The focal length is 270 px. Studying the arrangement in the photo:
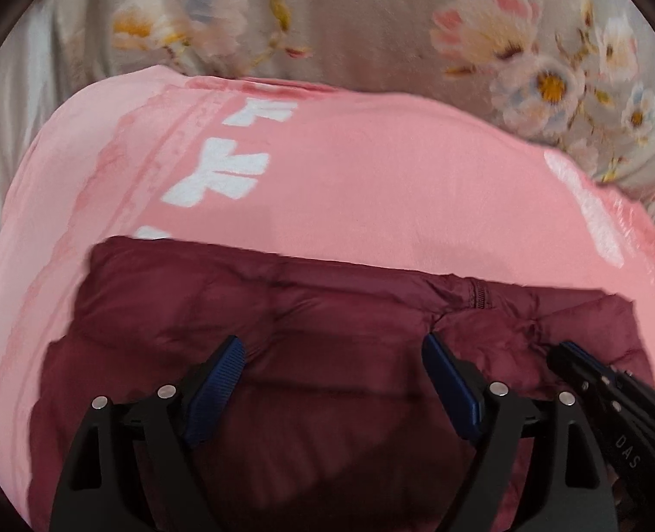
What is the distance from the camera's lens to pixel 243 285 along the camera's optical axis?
137 mm

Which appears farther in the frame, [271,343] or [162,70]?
[162,70]

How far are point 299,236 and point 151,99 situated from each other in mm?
318

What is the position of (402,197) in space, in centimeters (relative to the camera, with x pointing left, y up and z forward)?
(-7.5, 6.9, 25.3)

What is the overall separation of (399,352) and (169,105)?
0.40m

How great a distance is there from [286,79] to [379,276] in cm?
40.0

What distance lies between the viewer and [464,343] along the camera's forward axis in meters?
0.13

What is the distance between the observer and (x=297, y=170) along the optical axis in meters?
0.27

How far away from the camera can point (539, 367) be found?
118mm

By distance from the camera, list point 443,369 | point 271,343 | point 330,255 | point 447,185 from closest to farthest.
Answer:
point 443,369, point 271,343, point 330,255, point 447,185

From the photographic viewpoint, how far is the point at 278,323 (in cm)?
13.0

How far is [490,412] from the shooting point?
6.2 cm

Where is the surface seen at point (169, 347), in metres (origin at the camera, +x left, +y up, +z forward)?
(0.078, -0.040, 0.110)

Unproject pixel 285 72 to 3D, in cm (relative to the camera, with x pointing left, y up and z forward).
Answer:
(7.0, 31.9, 35.0)

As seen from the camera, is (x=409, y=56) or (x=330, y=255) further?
(x=409, y=56)

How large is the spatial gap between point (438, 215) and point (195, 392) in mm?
249

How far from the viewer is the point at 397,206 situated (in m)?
0.25

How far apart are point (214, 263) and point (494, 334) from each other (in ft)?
0.55

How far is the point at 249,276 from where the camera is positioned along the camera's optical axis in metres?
0.14

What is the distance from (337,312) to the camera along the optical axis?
0.13 metres

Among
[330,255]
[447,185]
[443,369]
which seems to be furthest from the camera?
[447,185]

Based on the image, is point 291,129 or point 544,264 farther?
point 291,129

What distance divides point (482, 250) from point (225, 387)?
0.24m
